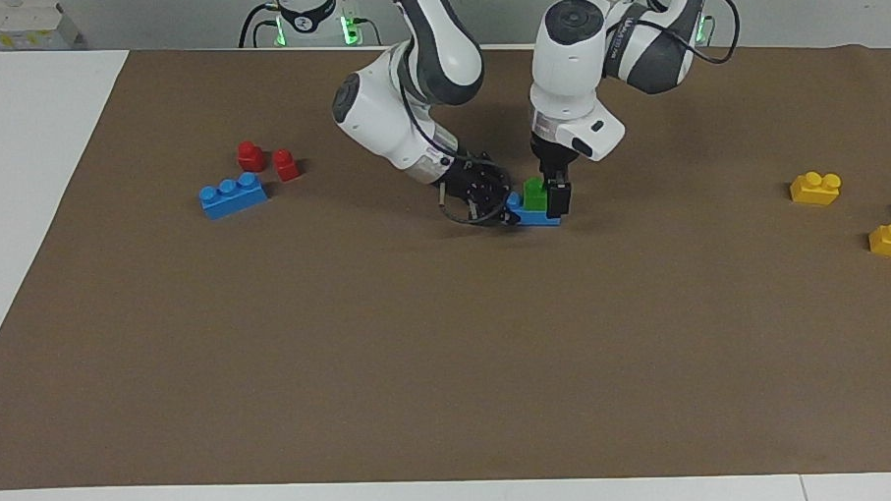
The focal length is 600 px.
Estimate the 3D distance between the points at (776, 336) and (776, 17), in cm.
147.3
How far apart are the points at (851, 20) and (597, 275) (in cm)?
169.1
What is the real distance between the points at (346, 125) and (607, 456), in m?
0.559
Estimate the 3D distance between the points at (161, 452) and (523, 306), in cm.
52.3
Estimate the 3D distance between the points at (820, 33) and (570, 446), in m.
1.879
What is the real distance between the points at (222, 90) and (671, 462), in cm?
100.1
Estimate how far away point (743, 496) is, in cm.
77.3
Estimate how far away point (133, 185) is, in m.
1.031
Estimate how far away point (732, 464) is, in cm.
79.2
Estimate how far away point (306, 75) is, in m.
1.190
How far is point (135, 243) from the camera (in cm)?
96.9
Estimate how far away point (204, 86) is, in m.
1.167
